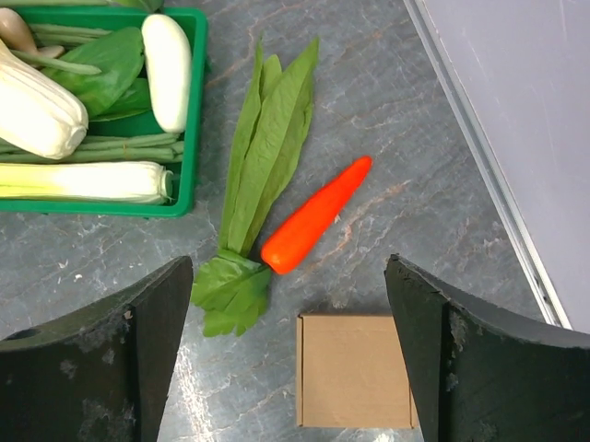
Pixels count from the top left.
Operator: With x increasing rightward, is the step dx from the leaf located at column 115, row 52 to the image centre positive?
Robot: yes
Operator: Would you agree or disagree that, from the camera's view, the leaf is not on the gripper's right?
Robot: agree
